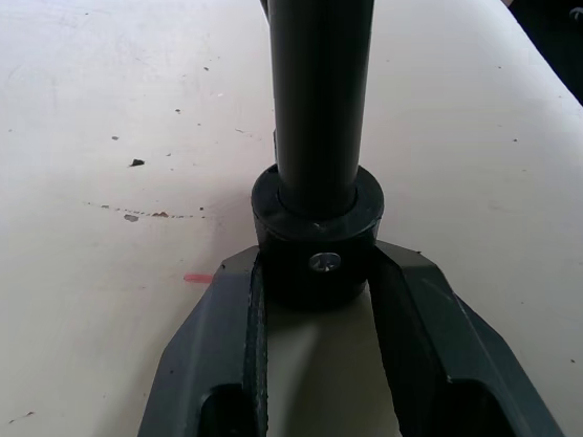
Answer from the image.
The spot at (101, 357) sits 0.091 meters from the camera.
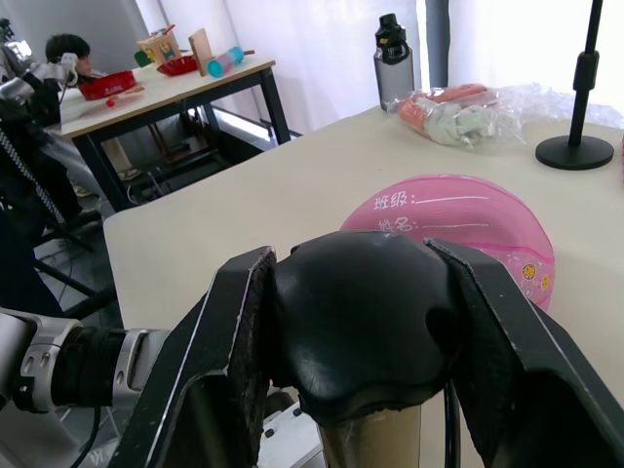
The spot at (311, 291) sits 0.072 meters from the camera.
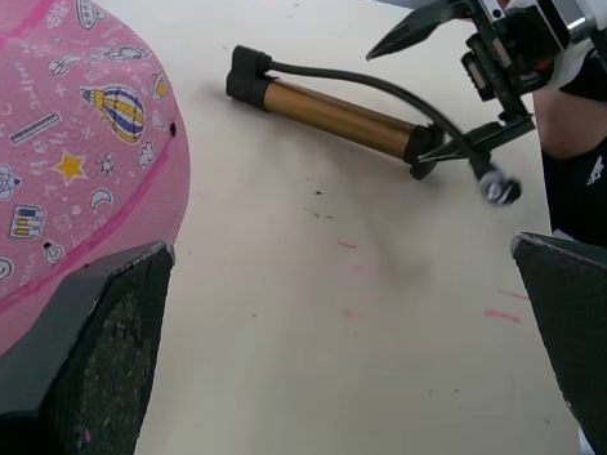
The spot at (588, 348) sits 0.079 meters from the camera.
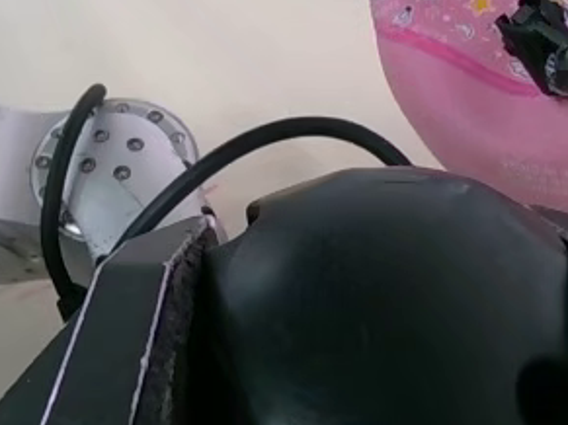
The spot at (57, 238) sits 0.246 meters from the camera.
